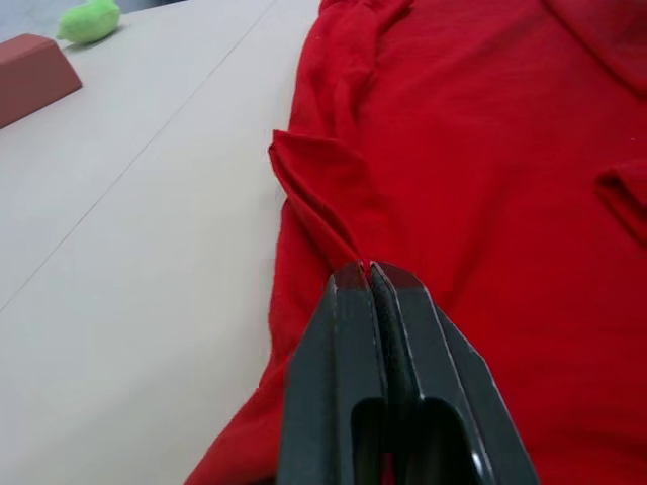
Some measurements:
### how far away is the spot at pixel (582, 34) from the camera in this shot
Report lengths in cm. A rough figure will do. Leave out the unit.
23

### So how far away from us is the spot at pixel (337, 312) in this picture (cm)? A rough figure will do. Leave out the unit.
7

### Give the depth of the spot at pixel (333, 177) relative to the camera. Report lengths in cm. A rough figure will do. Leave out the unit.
17

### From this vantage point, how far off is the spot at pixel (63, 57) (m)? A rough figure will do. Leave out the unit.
0.38

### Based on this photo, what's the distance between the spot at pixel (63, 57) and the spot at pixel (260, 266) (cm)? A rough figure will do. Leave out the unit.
36

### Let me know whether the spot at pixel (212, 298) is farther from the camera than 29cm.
no

